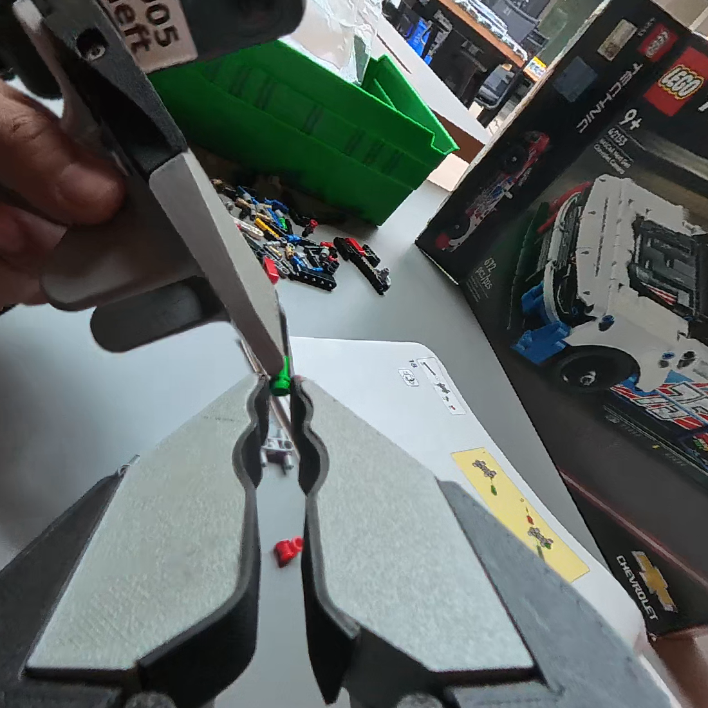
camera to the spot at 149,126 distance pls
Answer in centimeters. 14.6
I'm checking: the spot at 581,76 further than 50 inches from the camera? No
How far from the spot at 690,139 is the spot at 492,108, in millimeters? 3770
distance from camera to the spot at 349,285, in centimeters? 45.8
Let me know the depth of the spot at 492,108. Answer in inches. 153.9
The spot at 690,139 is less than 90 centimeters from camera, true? Yes
